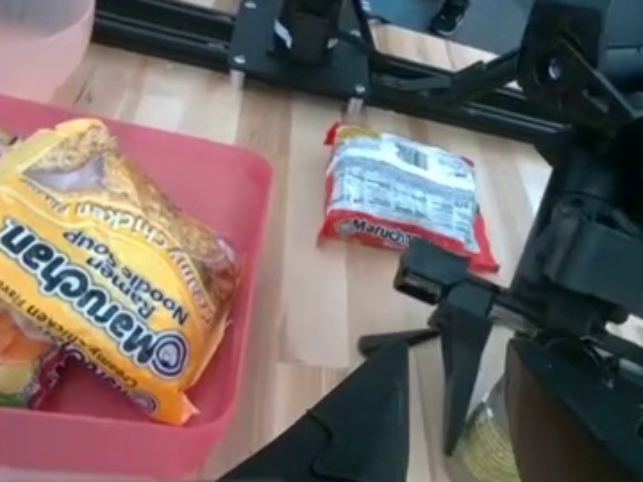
Q: Looking at this photo, is the spot at (x=624, y=256) or the spot at (x=243, y=36) farther from where the picture was taken?
A: The spot at (x=243, y=36)
Q: Could you check which is nearer to the camera, the spot at (x=81, y=211) or the spot at (x=479, y=182)?
A: The spot at (x=81, y=211)
Q: From the viewpoint of this shot, is the spot at (x=186, y=477) under 20 cm away? Reply YES or NO.
A: NO
